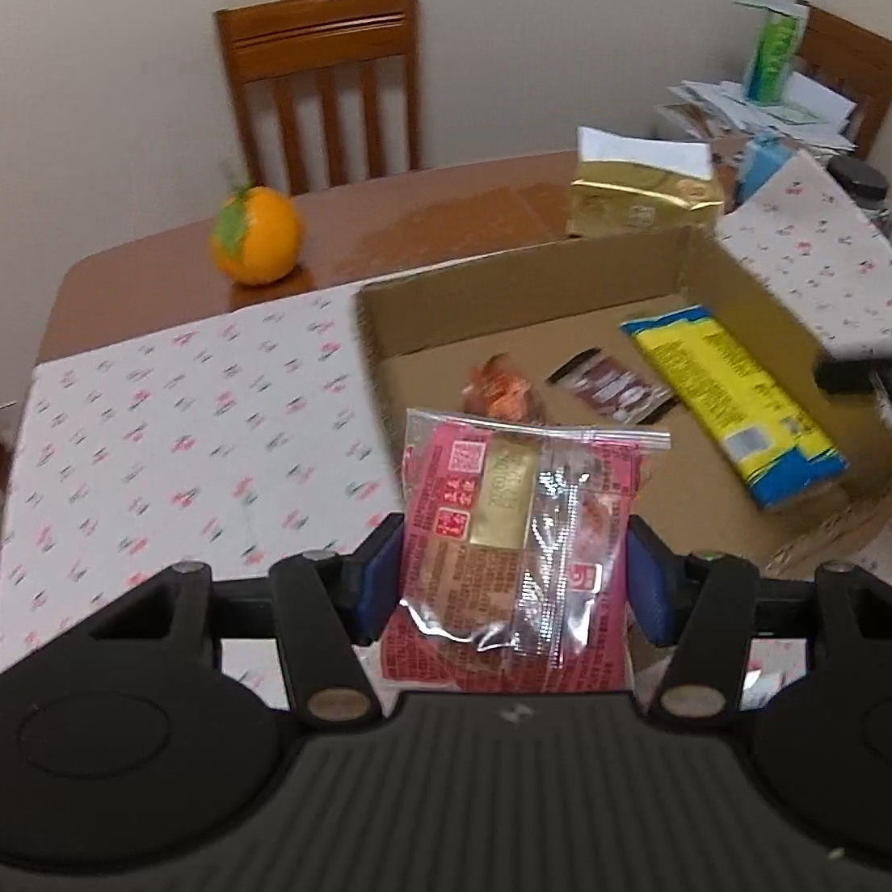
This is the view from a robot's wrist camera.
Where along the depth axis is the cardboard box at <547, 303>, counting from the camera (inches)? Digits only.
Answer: 16.1
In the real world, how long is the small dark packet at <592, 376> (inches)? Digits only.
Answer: 2.8
